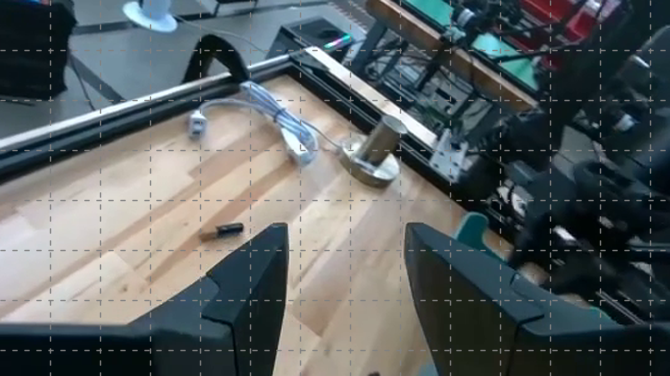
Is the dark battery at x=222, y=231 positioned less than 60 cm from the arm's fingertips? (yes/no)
Yes.

